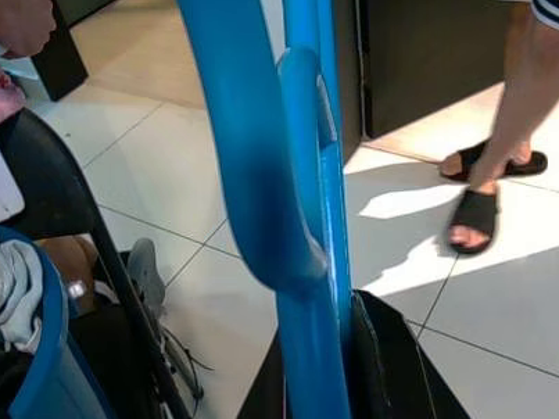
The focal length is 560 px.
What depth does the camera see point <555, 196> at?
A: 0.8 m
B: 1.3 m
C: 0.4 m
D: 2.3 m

B

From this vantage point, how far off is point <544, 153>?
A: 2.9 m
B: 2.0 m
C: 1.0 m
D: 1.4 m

D

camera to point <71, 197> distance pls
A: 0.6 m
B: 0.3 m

A

